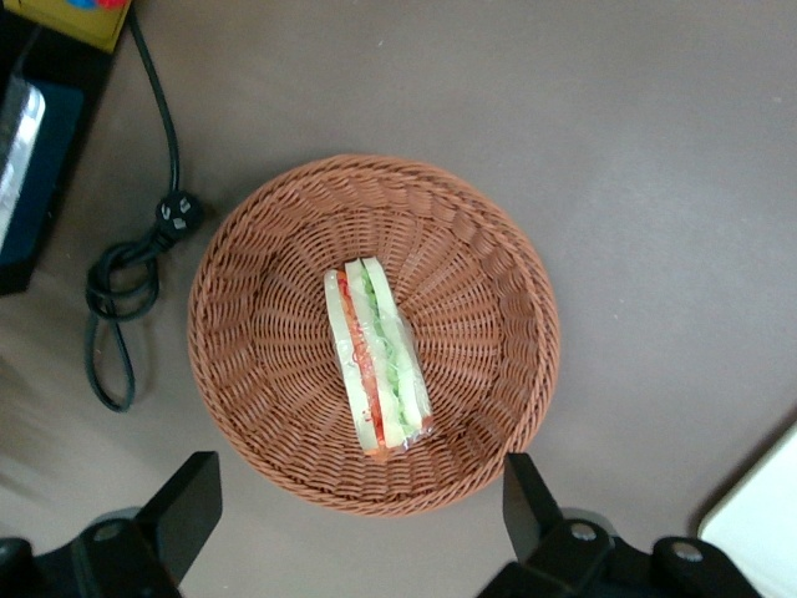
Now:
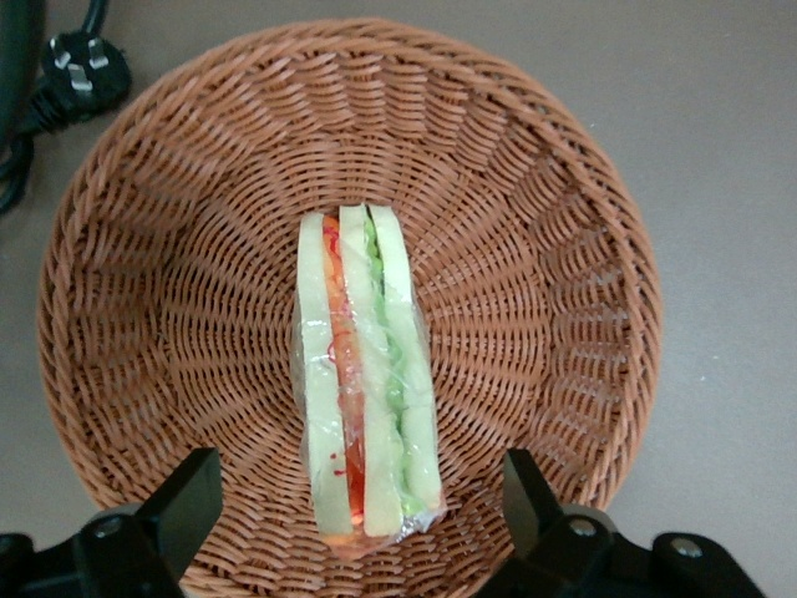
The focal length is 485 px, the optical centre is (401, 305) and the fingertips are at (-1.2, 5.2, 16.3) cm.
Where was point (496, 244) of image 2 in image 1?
[449, 261]
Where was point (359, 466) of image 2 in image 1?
[378, 415]
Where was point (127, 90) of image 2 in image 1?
[203, 218]
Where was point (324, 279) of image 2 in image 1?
[343, 314]
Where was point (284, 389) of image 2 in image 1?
[335, 380]
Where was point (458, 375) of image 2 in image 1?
[444, 348]
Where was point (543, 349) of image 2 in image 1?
[496, 320]
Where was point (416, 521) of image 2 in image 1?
[411, 437]
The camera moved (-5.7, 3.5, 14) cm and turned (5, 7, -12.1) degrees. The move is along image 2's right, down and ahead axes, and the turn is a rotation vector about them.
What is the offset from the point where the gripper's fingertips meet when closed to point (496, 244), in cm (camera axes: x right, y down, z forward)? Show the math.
Same point in image 1: (449, 261)
Lens distortion: small
With the camera's turn undone = (449, 261) rotated by (-5, -7, 12.1) degrees = (394, 308)
Shift in x = 394 - 496 = -102 px
Pixels from centre = 394 - 401 = -7 px
Depth = (focal length * move right - pixels from centre * move ahead) / shift = (485 * (-5.7) - (-7) * 14) / (-102) = (-2764.5 - (-98)) / (-102) = -2666.5 / (-102) = 26.1 cm
Right of the camera = (x - centre x) * depth / focal length = (496 - 401) * 26.1 / 485 = 5.1 cm
Down from the camera = (y - centre y) * depth / focal length = (244 - 305) * 26.1 / 485 = -3.3 cm
From the fingertips = (right, down, depth) - fingertips = (5.1, -3.3, 26.1) - (-1.2, 5.2, 16.3) = (6.3, -8.5, 9.8) cm
Would the fingertips close on that exact spot? no
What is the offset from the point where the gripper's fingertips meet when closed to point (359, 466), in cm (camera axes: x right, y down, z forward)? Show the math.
Same point in image 1: (378, 415)
Lens distortion: small
With the camera's turn undone = (378, 415) rotated by (-5, -7, 12.1) degrees = (289, 448)
Shift in x = 289 - 359 = -70 px
Pixels from centre = 289 - 401 = -112 px
Depth = (focal length * move right - pixels from centre * move ahead) / shift = (485 * (-5.7) - (-112) * 14) / (-70) = (-2764.5 - (-1568)) / (-70) = -1196.5 / (-70) = 17.1 cm
Right of the camera = (x - centre x) * depth / focal length = (359 - 401) * 17.1 / 485 = -1.5 cm
Down from the camera = (y - centre y) * depth / focal length = (466 - 305) * 17.1 / 485 = 5.7 cm
From the fingertips = (right, down, depth) - fingertips = (-1.5, 5.7, 17.1) - (-1.2, 5.2, 16.3) = (-0.3, 0.5, 0.8) cm
Would the fingertips close on that exact spot? maybe
